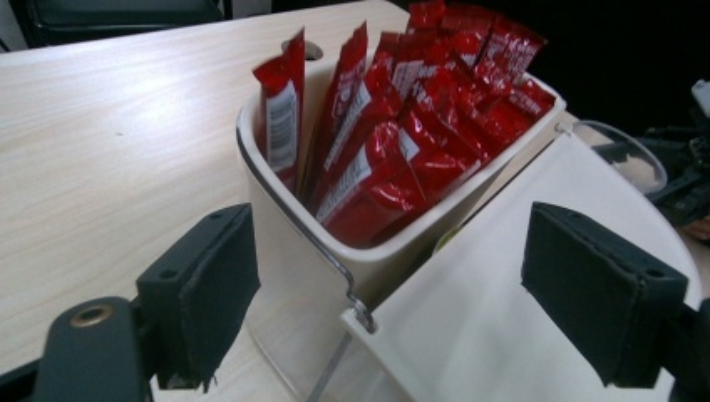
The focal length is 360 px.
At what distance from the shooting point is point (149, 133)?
0.282 meters

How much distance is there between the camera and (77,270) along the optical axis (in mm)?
204

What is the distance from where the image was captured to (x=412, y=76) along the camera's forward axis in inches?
5.95

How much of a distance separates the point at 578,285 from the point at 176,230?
0.229m

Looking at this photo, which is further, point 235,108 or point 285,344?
point 235,108

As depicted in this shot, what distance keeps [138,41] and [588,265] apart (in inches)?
16.54

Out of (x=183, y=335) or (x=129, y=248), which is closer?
(x=183, y=335)

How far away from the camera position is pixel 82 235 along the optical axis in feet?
0.716

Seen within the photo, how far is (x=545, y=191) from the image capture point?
163mm

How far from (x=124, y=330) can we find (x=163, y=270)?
1.2cm

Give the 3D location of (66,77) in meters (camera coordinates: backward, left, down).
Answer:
(-0.298, 0.238, -0.102)

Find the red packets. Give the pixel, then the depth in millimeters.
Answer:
[394, 126], 100 millimeters

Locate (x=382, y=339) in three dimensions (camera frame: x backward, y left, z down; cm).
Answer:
(-9.7, -0.8, 3.7)

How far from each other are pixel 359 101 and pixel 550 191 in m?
0.102

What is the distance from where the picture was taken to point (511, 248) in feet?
0.441

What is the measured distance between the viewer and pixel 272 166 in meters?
0.123

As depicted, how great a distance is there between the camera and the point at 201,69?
350 millimetres

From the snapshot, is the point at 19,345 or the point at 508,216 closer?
the point at 508,216
